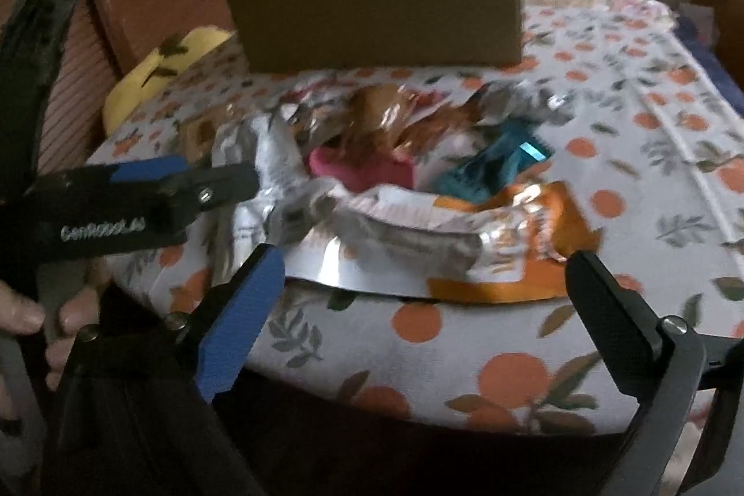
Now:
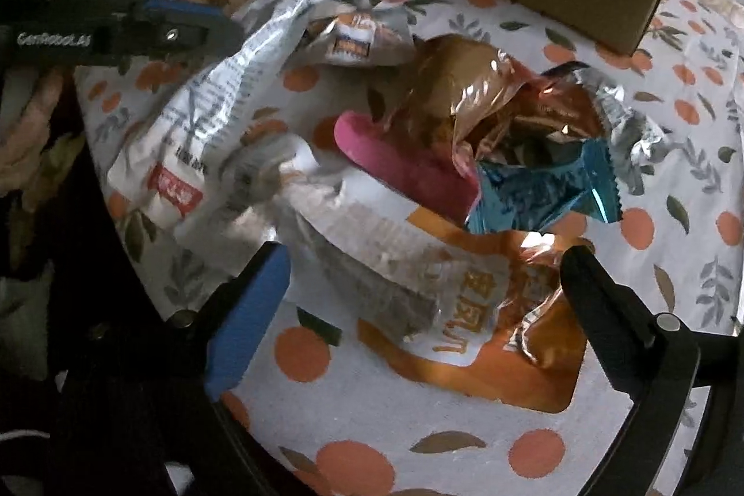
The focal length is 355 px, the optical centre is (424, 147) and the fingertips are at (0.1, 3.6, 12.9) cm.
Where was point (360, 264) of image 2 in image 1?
[416, 230]
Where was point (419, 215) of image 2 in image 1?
[441, 201]
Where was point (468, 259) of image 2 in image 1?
[486, 211]
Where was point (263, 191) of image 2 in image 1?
[317, 214]
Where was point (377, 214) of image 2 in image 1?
[411, 206]
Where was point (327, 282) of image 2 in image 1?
[391, 260]
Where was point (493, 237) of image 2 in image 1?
[494, 199]
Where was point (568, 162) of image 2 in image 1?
[499, 137]
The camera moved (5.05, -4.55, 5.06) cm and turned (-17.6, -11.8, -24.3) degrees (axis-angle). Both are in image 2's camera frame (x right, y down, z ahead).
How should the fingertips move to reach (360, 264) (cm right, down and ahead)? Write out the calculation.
Same point in image 1: (416, 230)
Lens distortion: small
Corrected for the turn = (416, 230) rotated by (17.6, 11.8, 24.3) degrees = (477, 127)
Shift in y = 127 − 264 = -137 px
Pixels from centre = 127 − 147 = -20 px
Depth = (focal length × move down − pixels from centre × move ahead) / shift = (355 × (-4.55) − (-20) × 5.06) / (-137) = (-1615.25 − (-101.2)) / (-137) = -1514.05 / (-137) = 11.1 cm
Right of the camera ≈ -2.1 cm
Down from the camera ≈ 3.8 cm
From the fingertips = (right, down, depth) − fingertips = (-2.1, 3.8, 11.1) − (0.1, 3.6, 12.9) = (-2.2, 0.2, -1.8) cm
Between the fingers? maybe
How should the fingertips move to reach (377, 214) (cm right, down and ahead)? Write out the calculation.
Same point in image 1: (411, 206)
Lens distortion: small
Corrected for the turn = (411, 206) rotated by (17.6, 11.8, 24.3) degrees = (483, 104)
Shift in y = 104 − 214 = -110 px
Pixels from centre = 104 − 147 = -43 px
Depth = (focal length × move down − pixels from centre × move ahead) / shift = (355 × (-4.55) − (-43) × 5.06) / (-110) = (-1615.25 − (-217.58)) / (-110) = -1397.67 / (-110) = 12.7 cm
Right of the camera = (x − centre x) × depth / focal length = (377 − 424) × 12.7 / 355 = -1.7 cm
Down from the camera = (y − centre y) × depth / focal length = (214 − 147) × 12.7 / 355 = 2.4 cm
From the fingertips = (right, down, depth) − fingertips = (-1.7, 2.4, 12.7) − (0.1, 3.6, 12.9) = (-1.8, -1.2, -0.2) cm
Between the fingers? maybe
